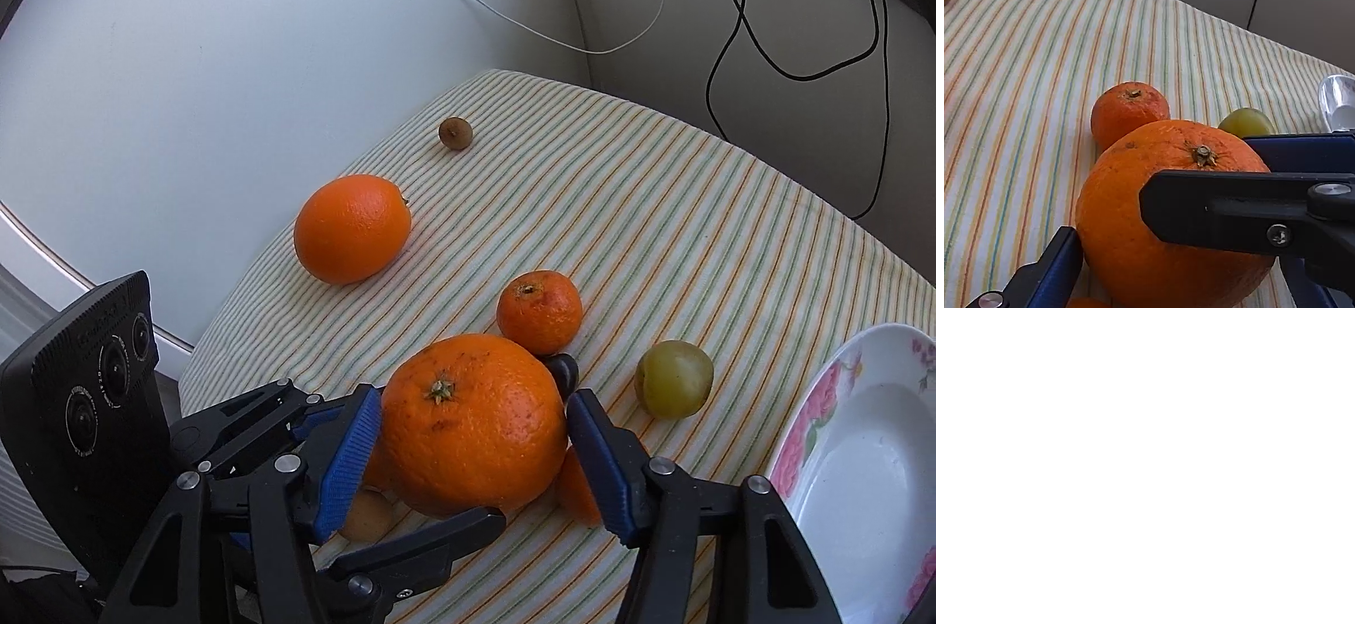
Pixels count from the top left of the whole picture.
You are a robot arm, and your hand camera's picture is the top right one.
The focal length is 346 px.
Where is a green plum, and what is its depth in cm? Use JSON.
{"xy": [1246, 122], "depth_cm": 18.3}
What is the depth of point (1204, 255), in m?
0.090
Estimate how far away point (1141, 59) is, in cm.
22.4
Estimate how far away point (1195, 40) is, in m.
0.267
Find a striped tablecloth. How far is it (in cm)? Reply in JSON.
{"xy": [1009, 82], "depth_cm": 16.5}
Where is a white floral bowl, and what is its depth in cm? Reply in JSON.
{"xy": [1354, 105], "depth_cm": 27.7}
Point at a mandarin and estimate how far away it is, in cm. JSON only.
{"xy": [1130, 110], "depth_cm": 15.2}
